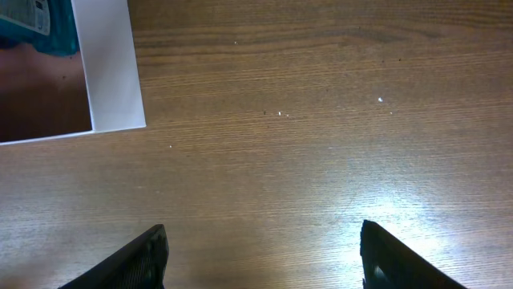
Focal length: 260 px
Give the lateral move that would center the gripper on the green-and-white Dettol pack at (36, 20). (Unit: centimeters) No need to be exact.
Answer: left 19 centimeters
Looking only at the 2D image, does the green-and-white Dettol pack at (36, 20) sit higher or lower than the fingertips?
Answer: higher
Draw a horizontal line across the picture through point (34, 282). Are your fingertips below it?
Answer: no
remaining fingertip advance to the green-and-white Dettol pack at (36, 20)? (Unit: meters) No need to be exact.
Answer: 0.17 meters
